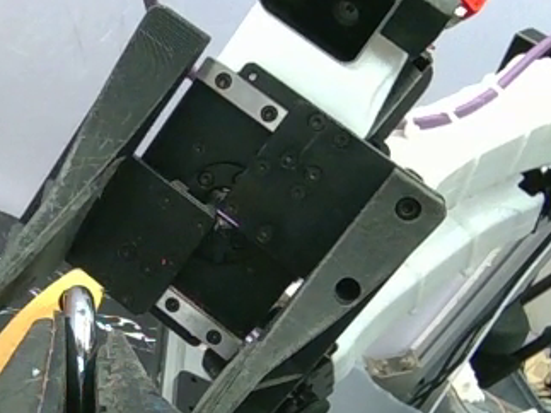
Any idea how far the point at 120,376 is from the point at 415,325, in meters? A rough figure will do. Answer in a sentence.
The vector from the point at 120,376 to the point at 415,325 has a length of 0.80 meters.
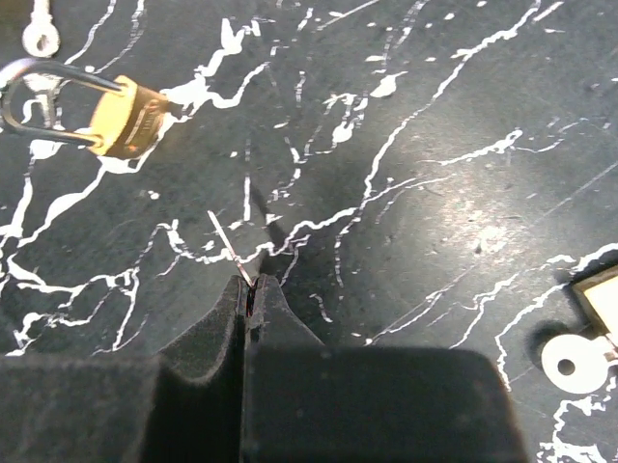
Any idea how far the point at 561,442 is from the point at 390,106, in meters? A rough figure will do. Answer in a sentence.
The vector from the point at 561,442 to the point at 390,106 has a length of 0.14 meters.
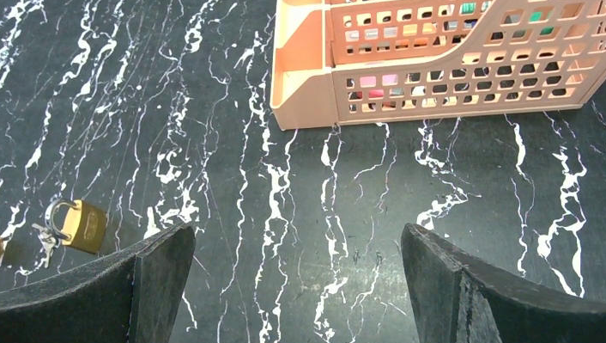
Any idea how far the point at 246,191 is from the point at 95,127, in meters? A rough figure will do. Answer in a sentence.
The vector from the point at 246,191 to the point at 95,127 has a length of 0.23 meters.
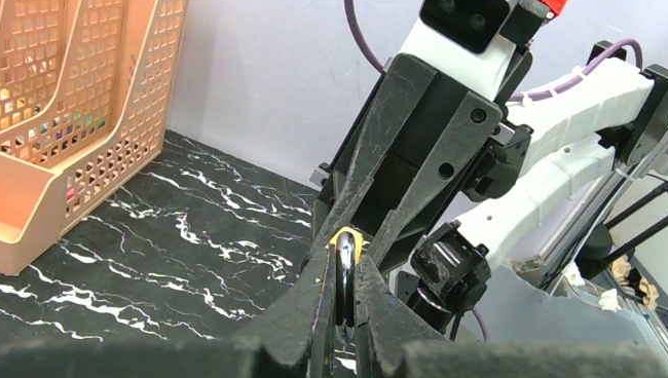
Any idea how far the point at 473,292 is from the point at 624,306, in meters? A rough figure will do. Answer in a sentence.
The vector from the point at 473,292 to the point at 624,306 has a length of 0.57 meters.
